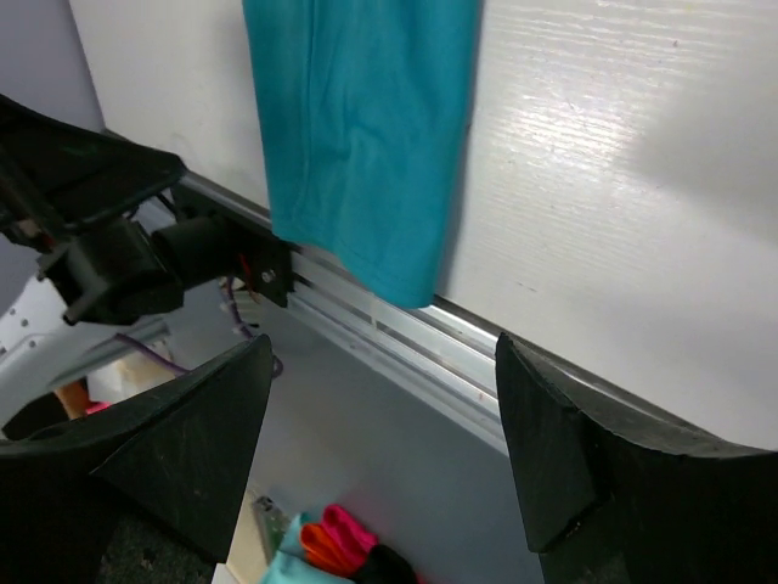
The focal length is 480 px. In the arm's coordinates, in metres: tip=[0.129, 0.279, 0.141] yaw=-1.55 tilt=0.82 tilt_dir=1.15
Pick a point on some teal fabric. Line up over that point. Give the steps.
Teal fabric: at (362, 82)
Going straight down, the gripper lands at: (579, 224)
Offset right in the picture ~ -0.139 m
Offset up in the picture ~ 0.051 m
Picture right, in the arm's axes = (cos(yaw), sin(yaw)) = (cos(-1.55), sin(-1.55)) = (0.021, -1.000)
Picture up, in the arm's axes = (-sin(yaw), cos(yaw)) = (1.000, 0.021)
Move = offset right * picture right + offset up * picture up = -0.139 * (0.021, -1.000) + 0.051 * (1.000, 0.021) = (0.048, 0.140) m
Goal = tip + move = (0.129, 0.279) + (0.048, 0.140) = (0.177, 0.419) m
Distance to move = sqrt(0.048**2 + 0.140**2) = 0.148 m
Lined up already (within 0.02 m)? 0.148 >= 0.02, so no
